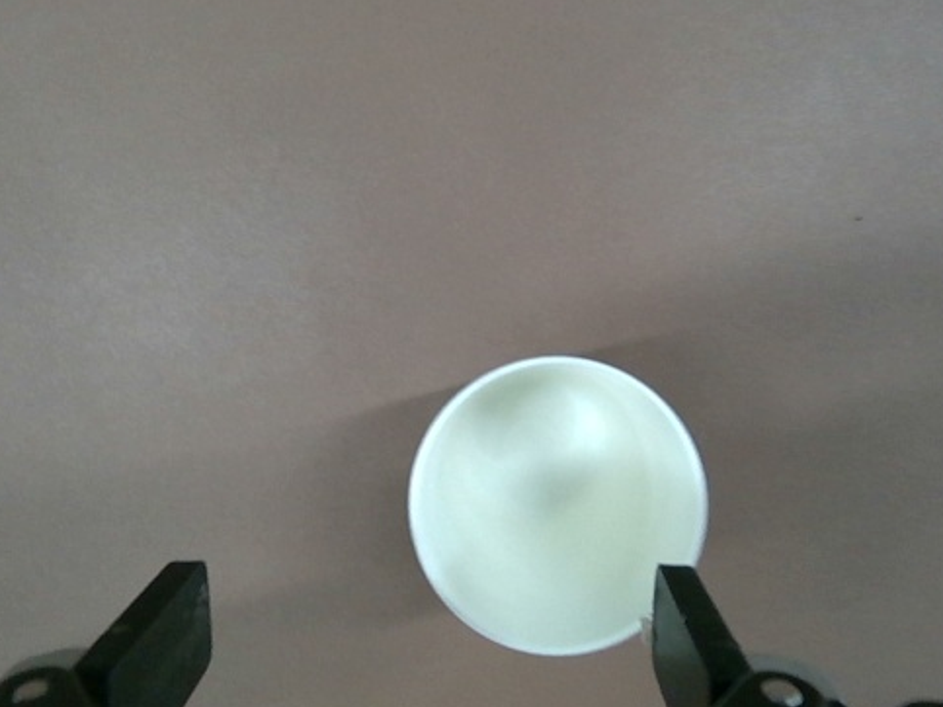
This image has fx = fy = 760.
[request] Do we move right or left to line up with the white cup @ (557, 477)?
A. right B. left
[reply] A
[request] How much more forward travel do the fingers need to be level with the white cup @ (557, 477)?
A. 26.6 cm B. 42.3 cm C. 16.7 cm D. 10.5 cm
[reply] D
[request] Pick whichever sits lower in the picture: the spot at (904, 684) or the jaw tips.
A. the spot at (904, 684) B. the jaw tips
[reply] A
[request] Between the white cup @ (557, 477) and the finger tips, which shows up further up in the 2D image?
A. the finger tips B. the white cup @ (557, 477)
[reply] B
